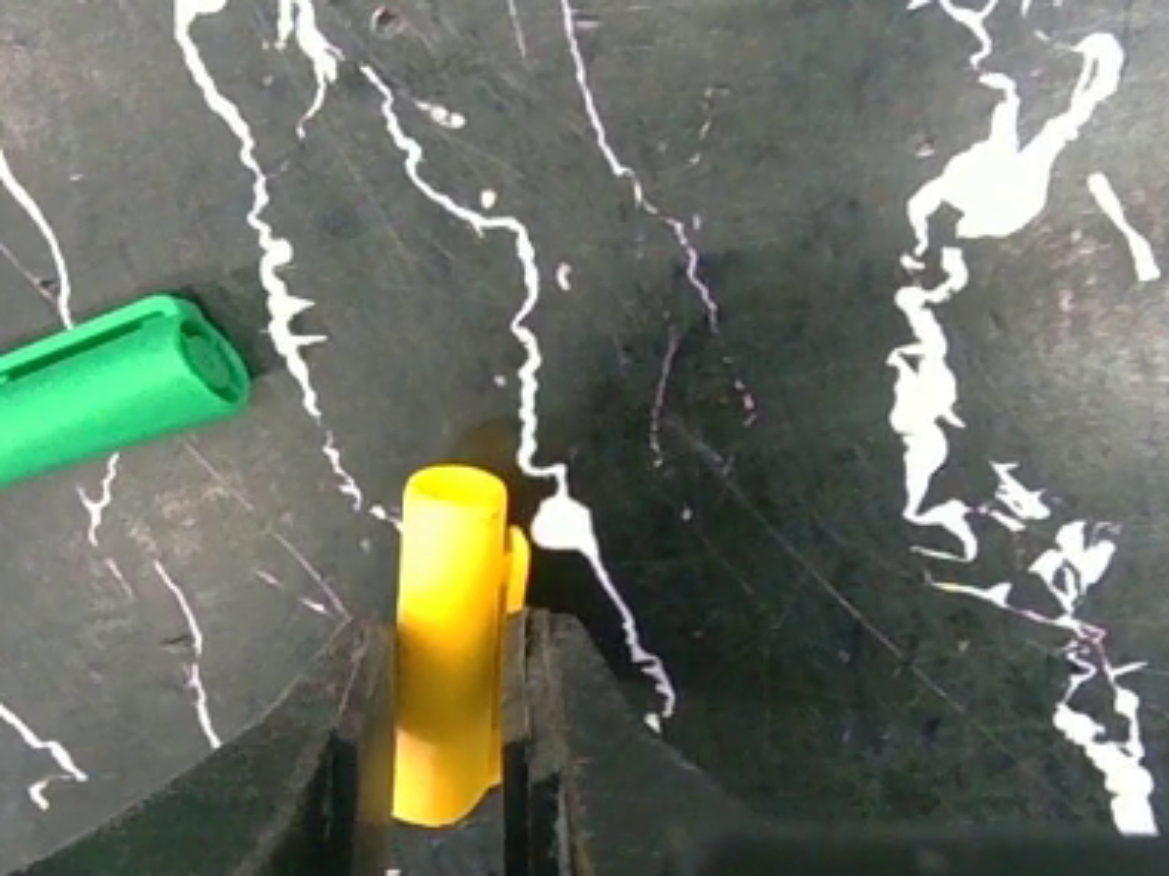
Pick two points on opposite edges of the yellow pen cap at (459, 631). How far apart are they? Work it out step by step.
True size ≈ 4.0 cm
Endpoints: (453, 823), (466, 466)
Size in the image = √((466 − 453)² + (823 − 466)²) = 357 px
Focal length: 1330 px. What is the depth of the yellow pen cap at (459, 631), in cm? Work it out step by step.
Distance from the camera = focal length × true size ÷ size in the image = 1330 × 4.0 ÷ 357 = 14.9 cm
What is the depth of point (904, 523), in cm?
13.7
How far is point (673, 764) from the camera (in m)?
0.098
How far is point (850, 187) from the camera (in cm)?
12.5
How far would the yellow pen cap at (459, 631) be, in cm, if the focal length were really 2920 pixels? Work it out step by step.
Distance from the camera = focal length × true size ÷ size in the image = 2920 × 4.0 ÷ 357 = 32.7 cm
